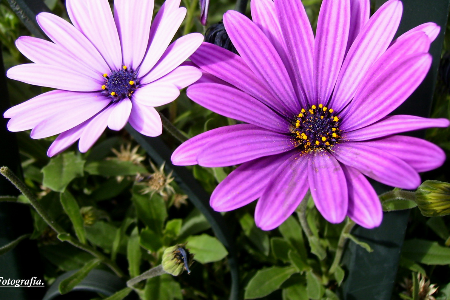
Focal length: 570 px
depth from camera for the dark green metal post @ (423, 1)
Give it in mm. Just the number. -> 134
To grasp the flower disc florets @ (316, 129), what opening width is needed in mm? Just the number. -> 12
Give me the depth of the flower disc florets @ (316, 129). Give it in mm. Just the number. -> 137
